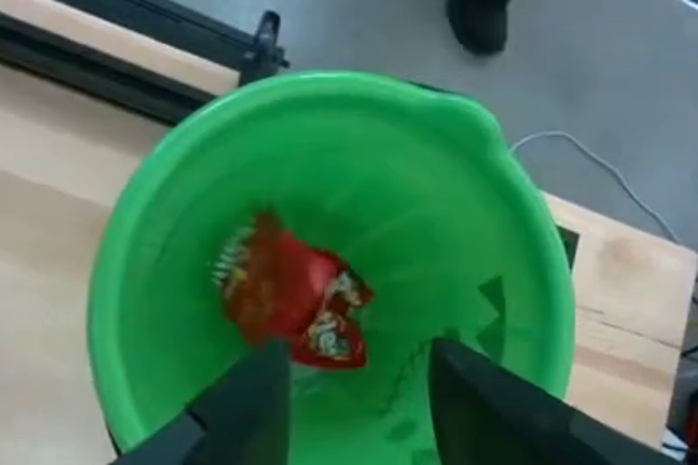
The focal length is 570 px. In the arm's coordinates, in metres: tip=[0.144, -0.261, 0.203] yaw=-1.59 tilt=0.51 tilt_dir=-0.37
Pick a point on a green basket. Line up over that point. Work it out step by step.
Green basket: at (379, 164)
Spot straight below the gripper: (267, 348)
Gap right in the picture ≈ 0.037 m
Gap up in the picture ≈ 0.078 m
Picture right, in the arm's axes = (cos(yaw), sin(yaw)) = (cos(-1.59), sin(-1.59)) = (-0.019, -1.000)
Picture up, in the arm's axes = (-sin(yaw), cos(yaw)) = (1.000, -0.019)
Move = gap right × picture right + gap up × picture up = 0.037 × (-0.019, -1.000) + 0.078 × (1.000, -0.019) = (0.077, -0.038) m
New position = tip + move = (0.144, -0.261) + (0.077, -0.038) = (0.221, -0.299) m
Distance to move = √(0.077² + (-0.038)²) = 0.086 m
Lined up before moving (within 0.02 m)? 0.086 ≥ 0.02, so no
